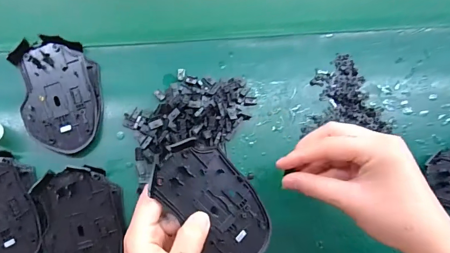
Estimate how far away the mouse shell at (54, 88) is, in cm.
34.5
